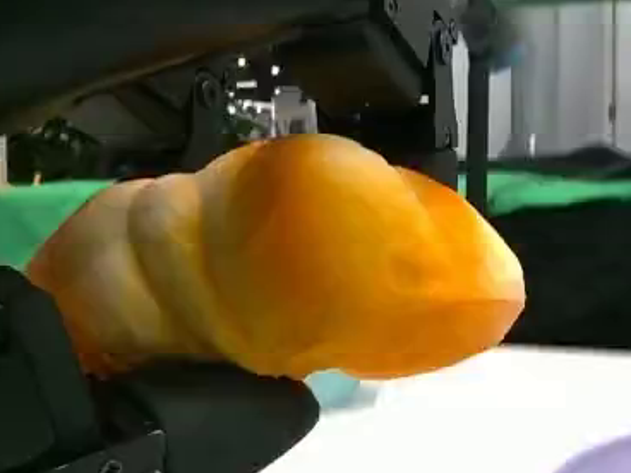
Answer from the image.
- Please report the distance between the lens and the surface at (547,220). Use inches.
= 30.1
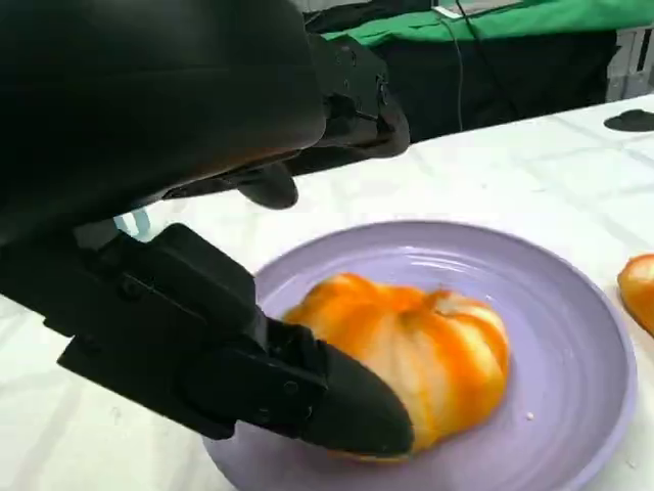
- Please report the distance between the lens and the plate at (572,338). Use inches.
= 7.4
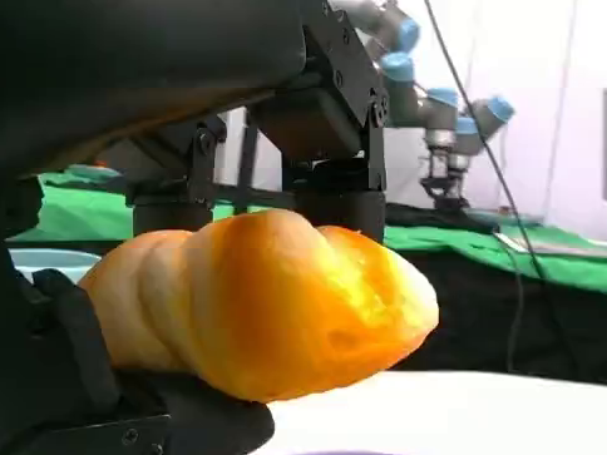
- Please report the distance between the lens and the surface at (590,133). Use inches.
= 76.1
